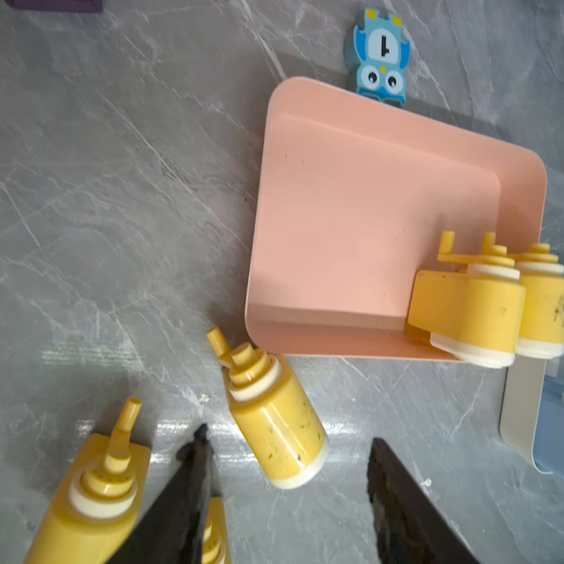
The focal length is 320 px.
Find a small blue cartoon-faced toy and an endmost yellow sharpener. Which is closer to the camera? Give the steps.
Small blue cartoon-faced toy: at (376, 50), depth ~ 26.2 cm
Endmost yellow sharpener: at (270, 406), depth ~ 18.3 cm
Compare the depths: 18.3 < 26.2
Closer to the camera: endmost yellow sharpener
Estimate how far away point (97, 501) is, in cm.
16.8
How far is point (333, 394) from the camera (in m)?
0.291
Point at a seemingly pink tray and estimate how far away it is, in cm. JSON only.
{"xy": [373, 177], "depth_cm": 28.7}
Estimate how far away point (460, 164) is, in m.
0.315
